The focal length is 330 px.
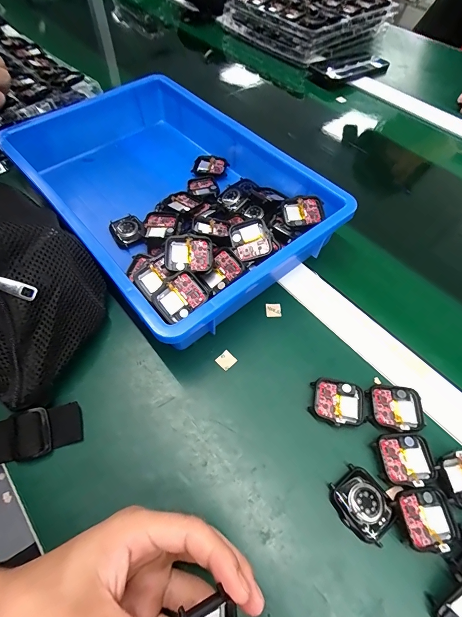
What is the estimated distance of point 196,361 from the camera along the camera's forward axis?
0.312 meters

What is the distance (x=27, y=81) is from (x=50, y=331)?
1.405 ft

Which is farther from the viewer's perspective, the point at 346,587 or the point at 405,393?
the point at 405,393

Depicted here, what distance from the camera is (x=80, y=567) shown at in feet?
0.594

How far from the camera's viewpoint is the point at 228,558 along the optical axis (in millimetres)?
179

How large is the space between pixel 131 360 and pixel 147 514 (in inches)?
5.64

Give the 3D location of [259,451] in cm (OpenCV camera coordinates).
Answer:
(2.4, 11.9, 27.3)

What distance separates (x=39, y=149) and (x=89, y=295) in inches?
9.45

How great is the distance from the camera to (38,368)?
26.9 cm

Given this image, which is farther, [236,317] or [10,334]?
[236,317]

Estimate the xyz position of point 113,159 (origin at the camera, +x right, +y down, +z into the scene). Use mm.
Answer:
(-178, -225, 495)

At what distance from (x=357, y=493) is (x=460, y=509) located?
7.6 cm

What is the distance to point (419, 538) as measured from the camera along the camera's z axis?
0.231 m

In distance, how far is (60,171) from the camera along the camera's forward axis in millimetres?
449

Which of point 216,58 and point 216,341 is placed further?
point 216,58

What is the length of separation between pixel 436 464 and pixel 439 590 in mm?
81

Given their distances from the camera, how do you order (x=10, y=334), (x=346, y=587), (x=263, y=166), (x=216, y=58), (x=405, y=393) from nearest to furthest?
(x=346, y=587) < (x=10, y=334) < (x=405, y=393) < (x=263, y=166) < (x=216, y=58)

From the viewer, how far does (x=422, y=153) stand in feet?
3.333

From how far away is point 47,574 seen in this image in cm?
18.1

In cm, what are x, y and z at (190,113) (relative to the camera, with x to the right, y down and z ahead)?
(-6.5, -31.4, 52.6)

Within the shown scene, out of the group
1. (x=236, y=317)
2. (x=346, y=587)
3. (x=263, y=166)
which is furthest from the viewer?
(x=263, y=166)

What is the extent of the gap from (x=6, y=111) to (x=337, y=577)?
2.014 ft

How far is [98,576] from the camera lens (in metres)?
0.179
